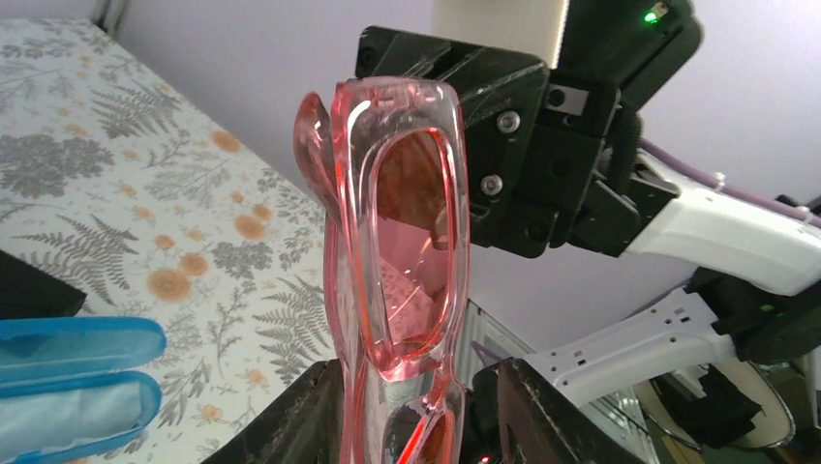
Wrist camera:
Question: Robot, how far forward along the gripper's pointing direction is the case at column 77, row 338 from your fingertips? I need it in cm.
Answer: Approx. 15.8 cm.

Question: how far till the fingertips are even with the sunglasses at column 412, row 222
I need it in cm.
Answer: About 1.3 cm.

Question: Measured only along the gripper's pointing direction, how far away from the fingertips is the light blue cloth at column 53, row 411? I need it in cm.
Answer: The light blue cloth at column 53, row 411: 14.7 cm.

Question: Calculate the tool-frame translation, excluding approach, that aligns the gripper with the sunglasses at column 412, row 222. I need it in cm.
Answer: The alignment correction needed for the sunglasses at column 412, row 222 in the gripper's own frame is 0.2 cm to the left and 3.4 cm up.

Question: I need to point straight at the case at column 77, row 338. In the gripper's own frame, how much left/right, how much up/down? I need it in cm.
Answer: Aligning the claw with the case at column 77, row 338 in the tool frame takes 24.0 cm to the left and 12.1 cm down.

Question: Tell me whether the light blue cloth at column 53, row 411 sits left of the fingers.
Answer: yes

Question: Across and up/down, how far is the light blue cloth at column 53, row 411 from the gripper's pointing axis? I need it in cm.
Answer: Move the gripper 27.0 cm to the left and 18.0 cm down.

